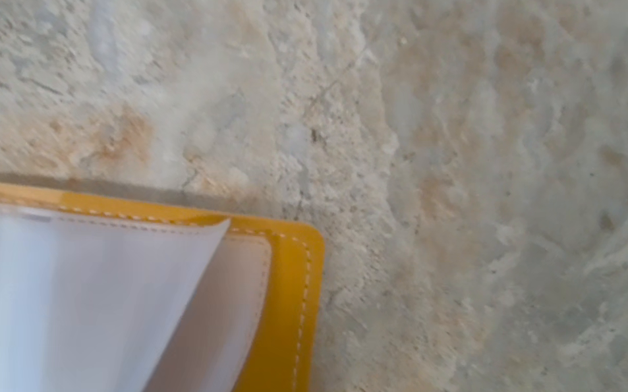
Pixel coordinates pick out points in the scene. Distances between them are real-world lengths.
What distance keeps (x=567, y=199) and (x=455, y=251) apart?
0.122 ft

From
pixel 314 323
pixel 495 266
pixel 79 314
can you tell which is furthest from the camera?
pixel 495 266

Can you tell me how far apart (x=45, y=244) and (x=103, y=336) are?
0.02m

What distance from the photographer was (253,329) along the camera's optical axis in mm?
100

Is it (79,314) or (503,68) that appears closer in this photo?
(79,314)

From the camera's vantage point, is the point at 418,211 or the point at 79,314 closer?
the point at 79,314

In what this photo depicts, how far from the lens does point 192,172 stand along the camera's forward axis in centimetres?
10.3

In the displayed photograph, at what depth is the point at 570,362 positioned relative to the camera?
0.435 ft

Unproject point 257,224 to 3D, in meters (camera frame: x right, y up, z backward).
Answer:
(-0.014, -0.007, -0.106)

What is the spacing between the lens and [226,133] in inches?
4.18

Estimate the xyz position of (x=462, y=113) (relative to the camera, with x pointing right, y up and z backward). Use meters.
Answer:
(0.038, 0.019, -0.125)

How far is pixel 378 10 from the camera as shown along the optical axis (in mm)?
119

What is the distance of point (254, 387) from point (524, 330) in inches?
3.09

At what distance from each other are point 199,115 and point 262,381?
0.06 m

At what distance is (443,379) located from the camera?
120 mm

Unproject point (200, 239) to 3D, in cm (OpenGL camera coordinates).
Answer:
(-2.6, -1.0, -9.8)

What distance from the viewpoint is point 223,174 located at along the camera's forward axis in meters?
0.11

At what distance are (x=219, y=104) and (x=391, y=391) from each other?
0.08 m

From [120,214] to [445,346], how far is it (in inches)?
3.53

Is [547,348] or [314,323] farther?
[547,348]

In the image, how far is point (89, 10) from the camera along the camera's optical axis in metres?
0.10

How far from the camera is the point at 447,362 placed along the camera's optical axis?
12.1 cm

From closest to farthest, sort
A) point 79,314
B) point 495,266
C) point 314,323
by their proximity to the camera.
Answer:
point 79,314 → point 314,323 → point 495,266
